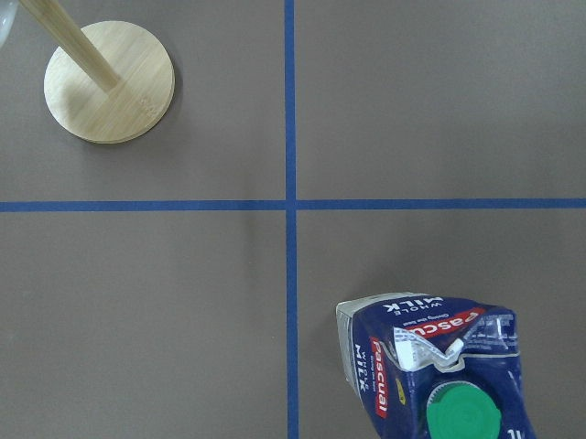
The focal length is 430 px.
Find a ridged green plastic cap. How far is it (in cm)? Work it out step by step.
Position in the image: (462, 412)
Edge pixels: (427, 410), (498, 410)
Span in pixels = 498 - 427 = 71 px
Actual span ≈ 3.3 cm
Depth = focal length * actual span / span in pixels = 430 * 3.3 / 71 = 20.0 cm
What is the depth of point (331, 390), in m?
0.388
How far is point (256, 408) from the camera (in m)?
0.386
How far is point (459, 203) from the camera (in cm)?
41.3
